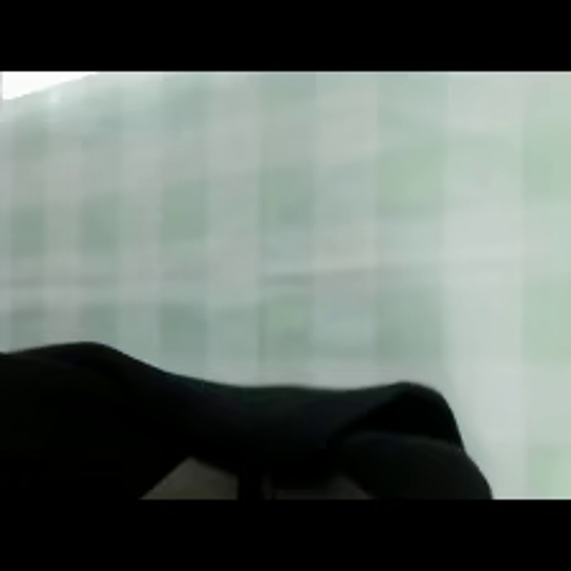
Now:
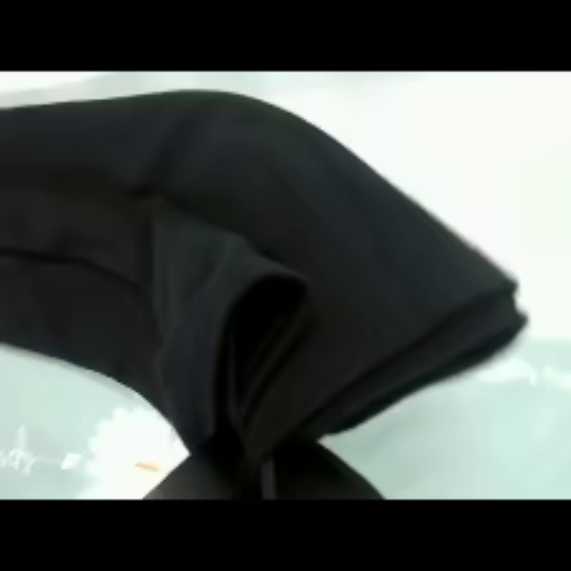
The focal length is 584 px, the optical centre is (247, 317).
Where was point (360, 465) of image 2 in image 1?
out of view
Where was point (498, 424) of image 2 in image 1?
out of view
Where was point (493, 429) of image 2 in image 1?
out of view
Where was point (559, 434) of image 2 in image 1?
out of view
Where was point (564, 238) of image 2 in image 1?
out of view
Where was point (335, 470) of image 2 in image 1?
on the gripper
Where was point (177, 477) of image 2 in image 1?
on the gripper
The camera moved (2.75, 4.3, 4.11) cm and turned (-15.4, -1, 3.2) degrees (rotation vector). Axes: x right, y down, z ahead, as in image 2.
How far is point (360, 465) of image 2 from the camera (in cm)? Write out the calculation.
In image 1: out of view, so can't triangulate
Depth by eye: about 34.9 cm
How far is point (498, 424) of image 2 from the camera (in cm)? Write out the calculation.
In image 1: out of view, so can't triangulate
Depth by eye: about 30.6 cm
